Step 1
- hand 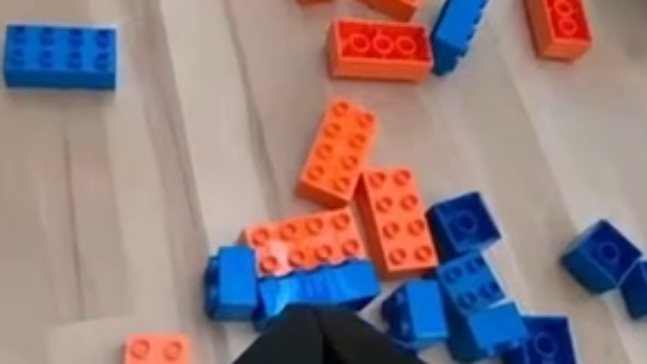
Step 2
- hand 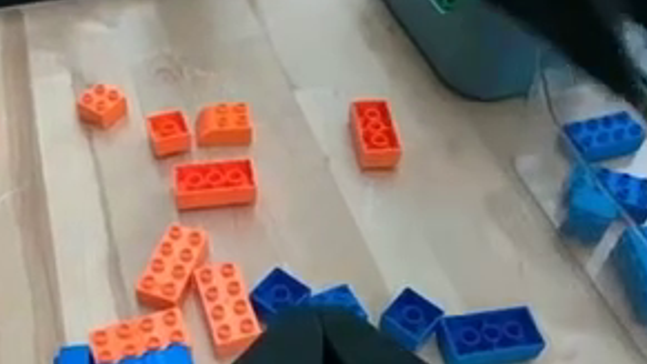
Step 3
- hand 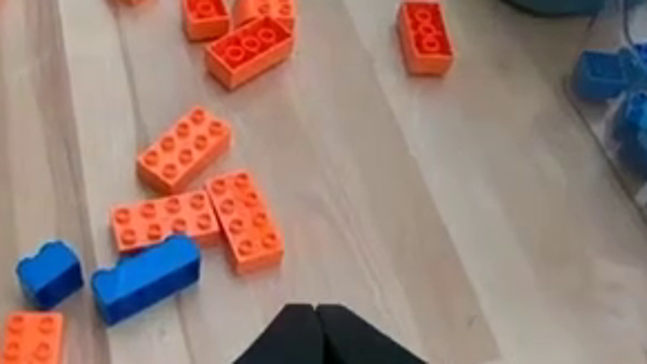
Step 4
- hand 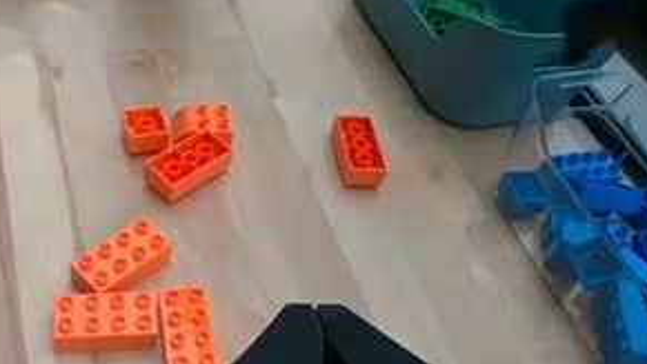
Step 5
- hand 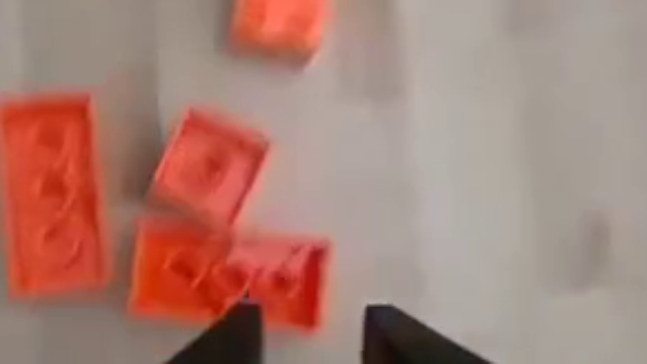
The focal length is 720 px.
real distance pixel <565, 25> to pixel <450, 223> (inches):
3.7
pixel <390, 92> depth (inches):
10.9
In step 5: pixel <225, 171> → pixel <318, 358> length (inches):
3.0
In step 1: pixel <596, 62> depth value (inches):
21.5
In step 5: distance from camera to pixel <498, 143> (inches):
11.2
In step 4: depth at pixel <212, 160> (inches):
22.0
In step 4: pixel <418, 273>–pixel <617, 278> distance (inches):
5.4
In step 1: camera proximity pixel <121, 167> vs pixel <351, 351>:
pixel <351, 351>
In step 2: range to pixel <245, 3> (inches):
30.3
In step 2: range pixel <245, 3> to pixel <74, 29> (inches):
7.1
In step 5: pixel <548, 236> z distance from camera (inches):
11.3
